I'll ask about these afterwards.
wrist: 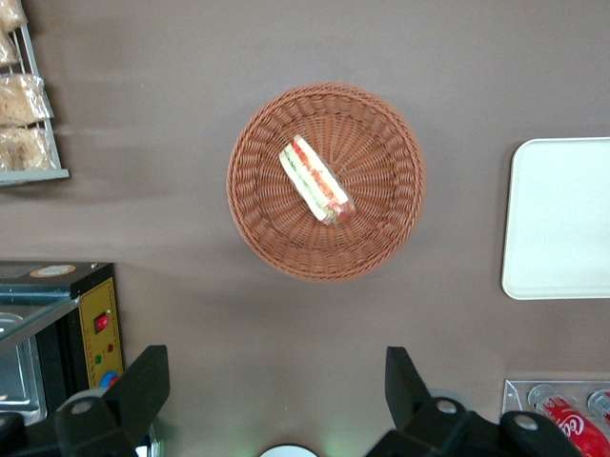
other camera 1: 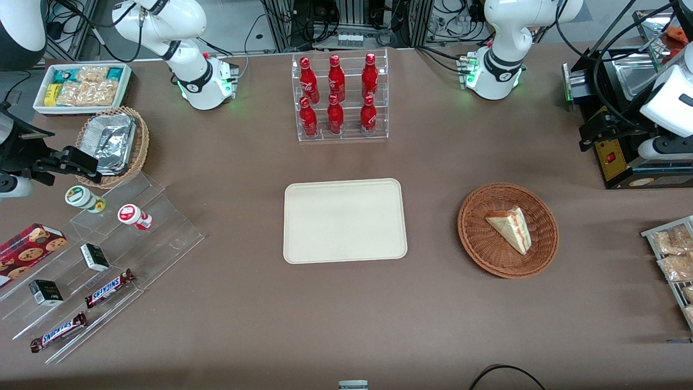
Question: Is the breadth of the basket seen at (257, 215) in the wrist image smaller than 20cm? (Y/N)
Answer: N

